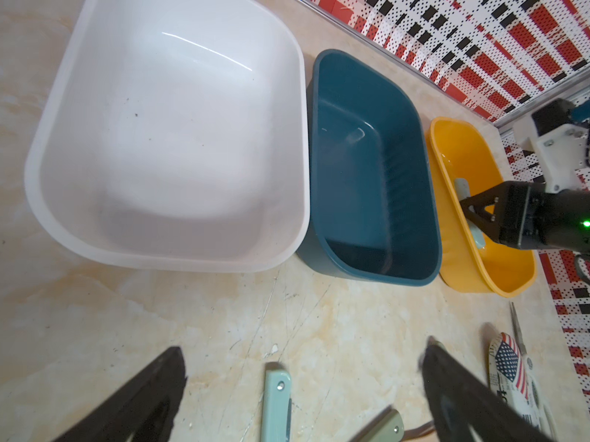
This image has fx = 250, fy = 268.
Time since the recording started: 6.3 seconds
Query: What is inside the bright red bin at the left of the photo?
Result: That bin is white, not red, and it's empty
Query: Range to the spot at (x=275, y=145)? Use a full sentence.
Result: The distance between the lens and the spot at (x=275, y=145) is 10.6 inches.
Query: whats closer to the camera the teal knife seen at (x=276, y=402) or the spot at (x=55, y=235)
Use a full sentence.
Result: Between the teal knife seen at (x=276, y=402) and the spot at (x=55, y=235), the lens is nearest to the spot at (x=55, y=235).
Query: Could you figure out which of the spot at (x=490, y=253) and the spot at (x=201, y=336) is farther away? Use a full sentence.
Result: Between the spot at (x=490, y=253) and the spot at (x=201, y=336), the one lying at greater depth is the spot at (x=490, y=253).
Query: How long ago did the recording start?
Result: 6.3 seconds
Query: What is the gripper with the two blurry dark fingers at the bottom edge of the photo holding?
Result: It doesn't appear to be holding anything, as its fingers are apart.
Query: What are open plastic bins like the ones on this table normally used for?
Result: Holding or sorting items
